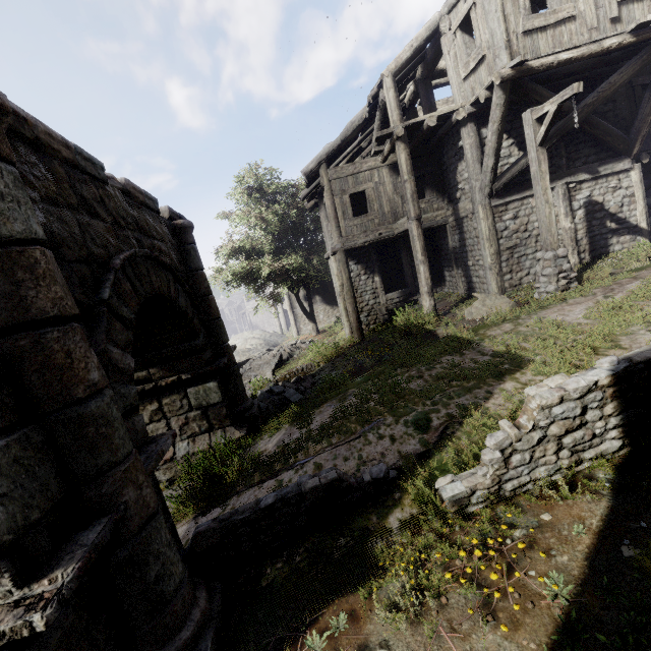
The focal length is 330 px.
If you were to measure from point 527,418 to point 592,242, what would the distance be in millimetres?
10815

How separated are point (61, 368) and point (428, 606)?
363 cm

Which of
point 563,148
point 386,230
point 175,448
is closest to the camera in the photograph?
point 175,448

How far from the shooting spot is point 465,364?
253 inches

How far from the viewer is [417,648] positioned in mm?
2576

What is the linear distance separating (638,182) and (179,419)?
50.6 feet

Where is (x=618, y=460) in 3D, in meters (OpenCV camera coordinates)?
(3.04, 1.40, 3.37)

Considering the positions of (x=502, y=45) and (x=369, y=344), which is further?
(x=369, y=344)

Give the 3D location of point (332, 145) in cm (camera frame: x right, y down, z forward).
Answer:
(26, -702, 1273)

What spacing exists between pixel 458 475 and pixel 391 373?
375cm

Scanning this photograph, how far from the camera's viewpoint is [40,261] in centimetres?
252

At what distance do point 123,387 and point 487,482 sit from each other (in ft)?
13.4

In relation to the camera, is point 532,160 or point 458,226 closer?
point 532,160

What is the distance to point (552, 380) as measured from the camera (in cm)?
336

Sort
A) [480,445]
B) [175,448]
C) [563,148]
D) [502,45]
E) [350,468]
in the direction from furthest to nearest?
1. [563,148]
2. [502,45]
3. [175,448]
4. [350,468]
5. [480,445]

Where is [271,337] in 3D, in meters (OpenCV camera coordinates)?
(-5.65, 1.22, 33.81)

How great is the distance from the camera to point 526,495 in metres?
3.34

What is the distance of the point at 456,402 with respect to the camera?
16.6ft

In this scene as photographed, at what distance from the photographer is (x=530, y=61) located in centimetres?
812

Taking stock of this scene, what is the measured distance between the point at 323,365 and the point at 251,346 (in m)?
17.1

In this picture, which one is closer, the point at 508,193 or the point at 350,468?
the point at 350,468

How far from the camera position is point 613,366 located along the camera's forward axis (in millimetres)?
3229

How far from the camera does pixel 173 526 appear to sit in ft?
13.0
